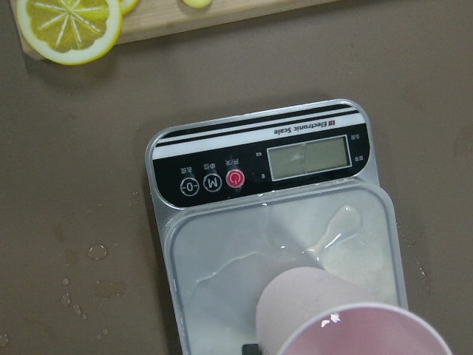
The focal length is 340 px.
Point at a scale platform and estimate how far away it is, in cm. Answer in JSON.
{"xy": [263, 194], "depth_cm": 21.6}
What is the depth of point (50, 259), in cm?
22.6
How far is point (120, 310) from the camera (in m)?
0.23
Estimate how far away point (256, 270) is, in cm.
20.5
